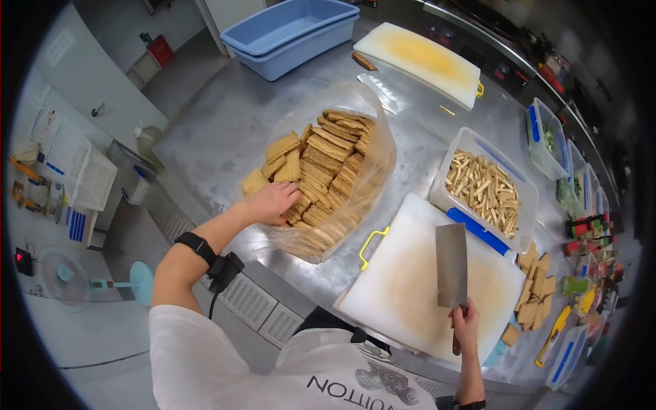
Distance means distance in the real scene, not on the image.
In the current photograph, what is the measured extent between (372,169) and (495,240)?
39.1cm

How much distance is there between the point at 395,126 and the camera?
2.000ft

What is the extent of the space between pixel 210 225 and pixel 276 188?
165 mm

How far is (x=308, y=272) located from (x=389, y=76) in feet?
2.348

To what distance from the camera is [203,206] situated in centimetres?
57.1

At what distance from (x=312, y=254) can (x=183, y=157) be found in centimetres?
58.3

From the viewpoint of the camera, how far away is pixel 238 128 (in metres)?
0.632

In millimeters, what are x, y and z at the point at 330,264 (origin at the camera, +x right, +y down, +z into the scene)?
(9, 176, 501)

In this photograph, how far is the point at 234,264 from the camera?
0.307m

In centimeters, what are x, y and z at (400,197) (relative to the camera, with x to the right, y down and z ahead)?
(19.7, 1.3, 54.2)

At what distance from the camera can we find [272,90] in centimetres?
68.2

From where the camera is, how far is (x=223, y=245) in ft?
1.021

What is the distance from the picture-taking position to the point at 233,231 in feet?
1.100

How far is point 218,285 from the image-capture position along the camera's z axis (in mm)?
267

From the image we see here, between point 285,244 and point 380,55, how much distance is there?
0.795 metres

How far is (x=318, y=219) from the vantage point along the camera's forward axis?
472mm

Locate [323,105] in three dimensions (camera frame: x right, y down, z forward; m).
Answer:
(-0.012, -0.275, 0.616)

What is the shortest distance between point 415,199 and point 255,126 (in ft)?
1.739
